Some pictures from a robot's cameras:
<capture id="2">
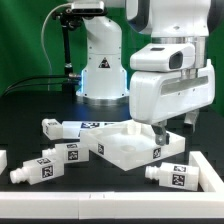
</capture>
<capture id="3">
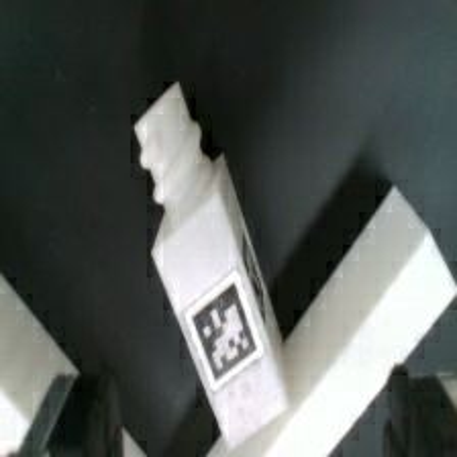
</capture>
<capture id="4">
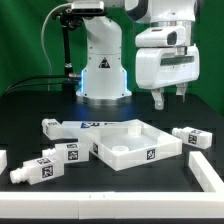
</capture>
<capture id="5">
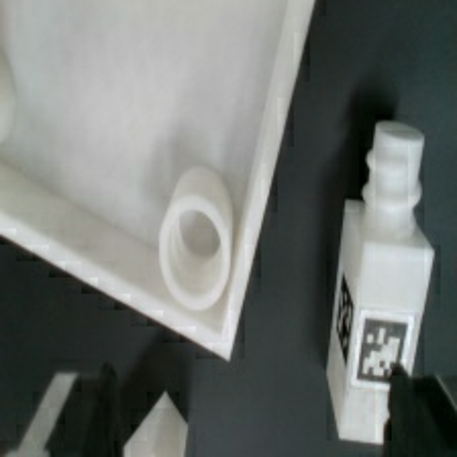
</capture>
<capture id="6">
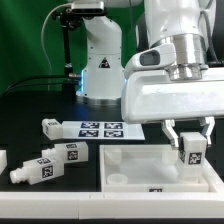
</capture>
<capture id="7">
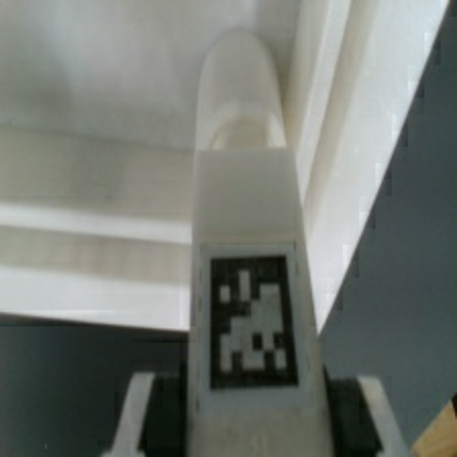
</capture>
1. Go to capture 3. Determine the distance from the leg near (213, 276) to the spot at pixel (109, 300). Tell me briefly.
Just about 66mm.
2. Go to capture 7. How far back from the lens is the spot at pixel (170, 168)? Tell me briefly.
Approximately 145mm.
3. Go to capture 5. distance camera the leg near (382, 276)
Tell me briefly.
Somewhere near 148mm.
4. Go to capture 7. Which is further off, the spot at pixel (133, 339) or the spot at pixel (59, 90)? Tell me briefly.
I think the spot at pixel (133, 339).
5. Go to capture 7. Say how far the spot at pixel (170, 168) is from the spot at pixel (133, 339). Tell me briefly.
About 99mm, straight-line.
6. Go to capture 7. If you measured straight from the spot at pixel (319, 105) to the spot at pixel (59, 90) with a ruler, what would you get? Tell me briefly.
Around 103mm, point to point.
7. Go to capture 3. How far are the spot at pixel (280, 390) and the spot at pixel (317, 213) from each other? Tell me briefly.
Somewhere around 48mm.
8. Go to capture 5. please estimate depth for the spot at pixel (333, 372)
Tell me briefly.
The spot at pixel (333, 372) sits about 183mm away.
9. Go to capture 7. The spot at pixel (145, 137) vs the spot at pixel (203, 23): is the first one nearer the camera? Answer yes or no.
no
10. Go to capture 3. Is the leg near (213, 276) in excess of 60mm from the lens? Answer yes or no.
yes
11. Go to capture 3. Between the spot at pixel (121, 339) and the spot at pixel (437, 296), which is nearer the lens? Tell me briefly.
The spot at pixel (437, 296), by the look of it.
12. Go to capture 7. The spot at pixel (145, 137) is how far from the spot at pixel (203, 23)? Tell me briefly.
I get 41mm.
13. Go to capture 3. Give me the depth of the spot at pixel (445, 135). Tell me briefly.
I'd estimate 142mm.
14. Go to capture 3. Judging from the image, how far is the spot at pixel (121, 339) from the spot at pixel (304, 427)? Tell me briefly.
I'd say 94mm.
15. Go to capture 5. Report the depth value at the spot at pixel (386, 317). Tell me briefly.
It's about 152mm away.
